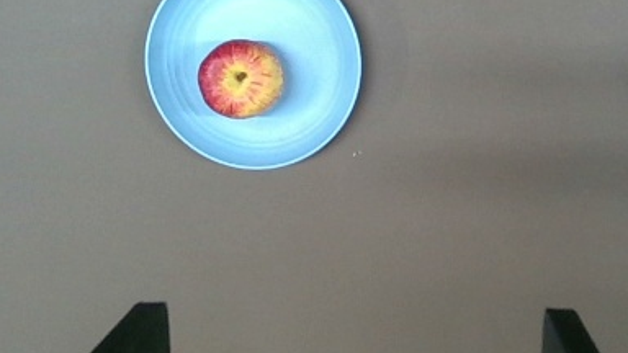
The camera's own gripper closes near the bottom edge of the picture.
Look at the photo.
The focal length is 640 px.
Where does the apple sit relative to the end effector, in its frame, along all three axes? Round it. left 13 cm; up 6 cm; forward 39 cm
